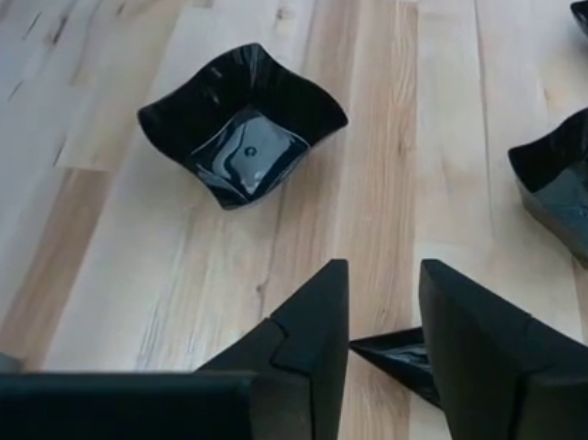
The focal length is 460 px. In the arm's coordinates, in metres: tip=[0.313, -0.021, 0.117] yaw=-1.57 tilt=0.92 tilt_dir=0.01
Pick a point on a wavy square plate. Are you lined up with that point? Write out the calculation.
Wavy square plate: at (245, 144)
Where the gripper would land, going straight down: (370, 387)
Gap right in the picture ≈ -0.072 m
Gap up in the picture ≈ 0.133 m
Picture right, in the arm's axes = (cos(yaw), sin(yaw)) = (cos(-1.57), sin(-1.57)) = (0.001, -1.000)
Picture up, in the arm's axes = (-sin(yaw), cos(yaw)) = (1.000, 0.001)
Move = gap right × picture right + gap up × picture up = -0.072 × (0.001, -1.000) + 0.133 × (1.000, 0.001) = (0.133, 0.072) m
Goal = tip + move = (0.313, -0.021) + (0.133, 0.072) = (0.446, 0.051) m
Distance to move = √(0.133² + 0.072²) = 0.151 m
Lined up (within 0.02 m)? 0.151 ≥ 0.02, so no
